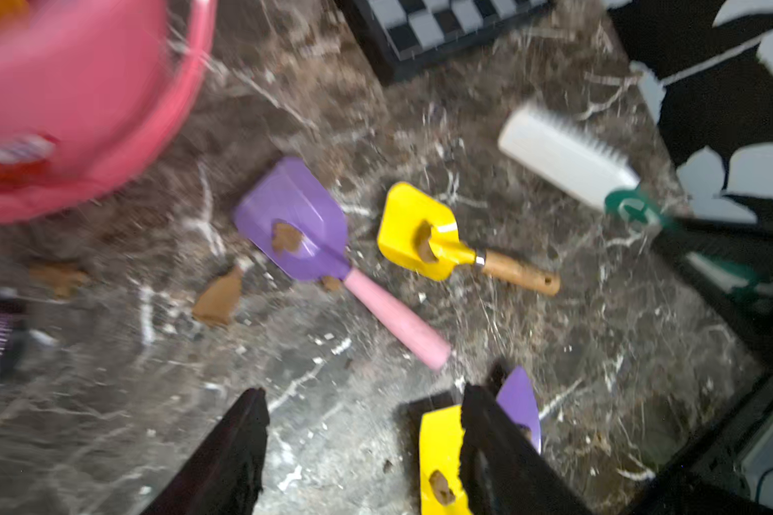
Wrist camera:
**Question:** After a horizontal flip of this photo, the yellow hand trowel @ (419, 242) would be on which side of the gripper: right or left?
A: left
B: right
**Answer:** A

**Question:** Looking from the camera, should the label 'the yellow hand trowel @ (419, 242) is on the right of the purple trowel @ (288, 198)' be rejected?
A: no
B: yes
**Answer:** A

